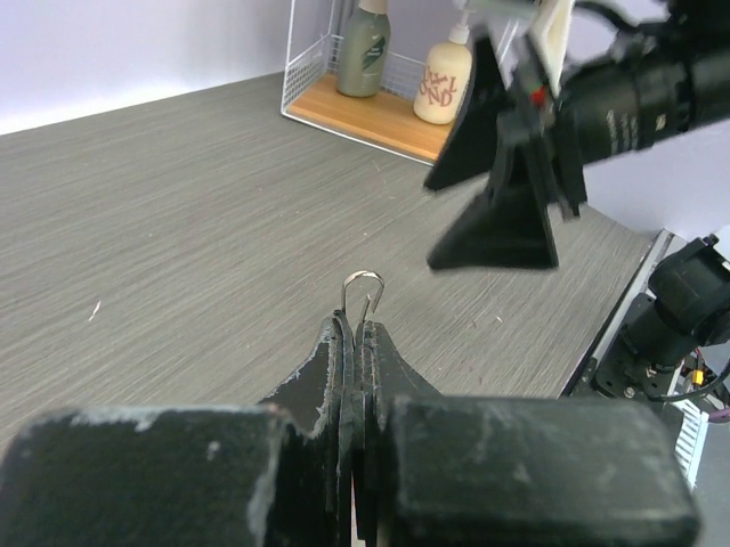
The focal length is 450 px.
### What distance separates point (179, 193) from the camera?
55.1 cm

### Report the depth value at point (347, 503).
7.2 cm

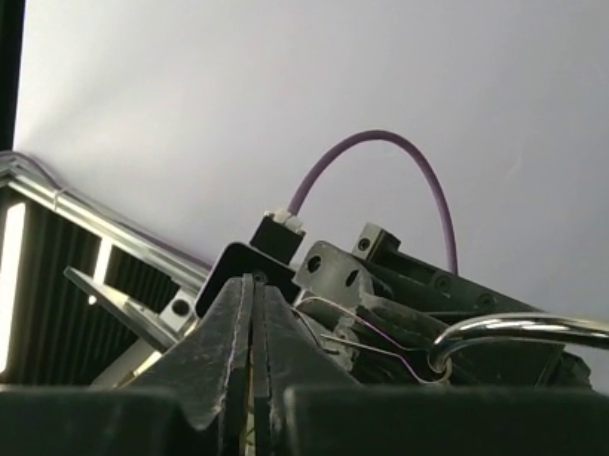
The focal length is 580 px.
### What distance separates point (424, 180) from the camera?
65.0 cm

### Report the depth value at point (514, 199).
62.3 cm

